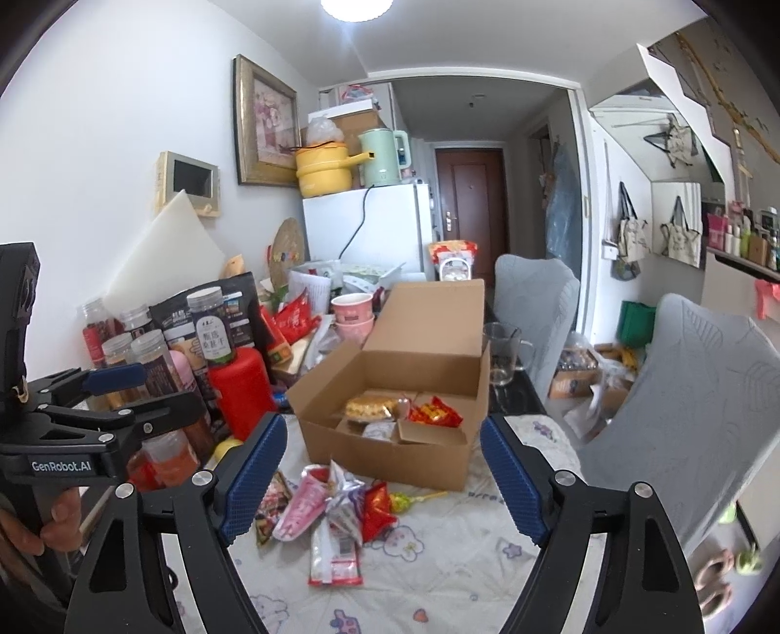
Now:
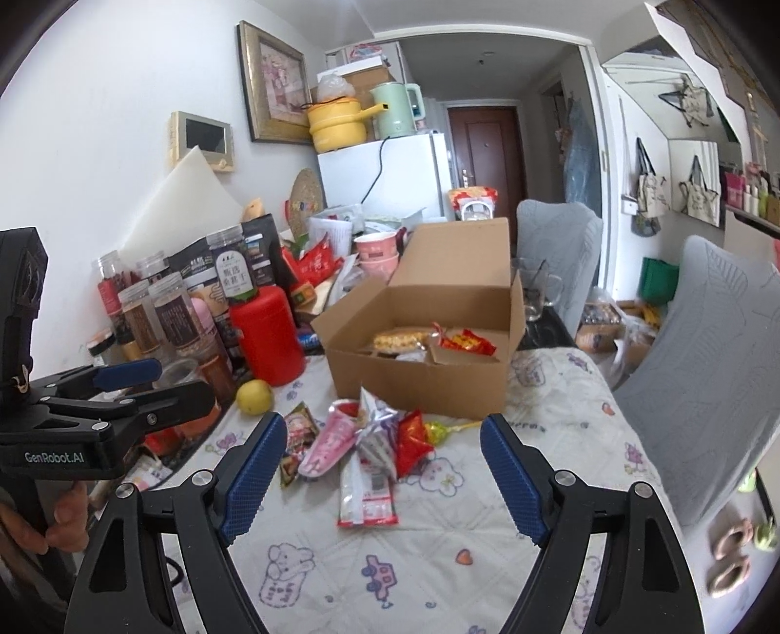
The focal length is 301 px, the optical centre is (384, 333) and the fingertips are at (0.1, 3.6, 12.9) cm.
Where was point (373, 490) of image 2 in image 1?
[341, 554]
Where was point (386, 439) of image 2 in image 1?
[352, 511]
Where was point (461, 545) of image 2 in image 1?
[418, 606]
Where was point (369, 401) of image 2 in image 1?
[338, 473]
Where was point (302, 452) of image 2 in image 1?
[276, 516]
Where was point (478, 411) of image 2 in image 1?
[441, 484]
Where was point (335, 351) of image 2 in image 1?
[307, 423]
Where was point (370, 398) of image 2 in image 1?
[339, 470]
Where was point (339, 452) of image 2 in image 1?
[310, 517]
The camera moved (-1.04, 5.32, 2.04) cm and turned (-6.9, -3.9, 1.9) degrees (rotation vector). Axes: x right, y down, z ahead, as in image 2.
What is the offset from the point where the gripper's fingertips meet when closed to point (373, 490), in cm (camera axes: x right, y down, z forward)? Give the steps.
In image 1: (341, 554)
Lens distortion: too large to triangulate
Depth ≈ 27.4 cm
Right of the camera ≈ -1.0 cm
Down from the camera ≈ 15.9 cm
From the fingertips = (right, down, depth) - fingertips = (-1.0, 15.9, 27.4) - (0.1, 3.6, 12.9) = (-1.1, 12.3, 14.5) cm
Would closing now pinch that exact spot? no
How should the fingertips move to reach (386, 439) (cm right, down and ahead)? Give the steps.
In image 1: (352, 511)
Lens distortion: too large to triangulate
Depth ≈ 28.7 cm
Right of the camera ≈ 0.2 cm
Down from the camera ≈ 10.6 cm
From the fingertips = (right, down, depth) - fingertips = (0.2, 10.6, 28.7) - (0.1, 3.6, 12.9) = (0.1, 7.0, 15.8) cm
Would closing now pinch that exact spot? no
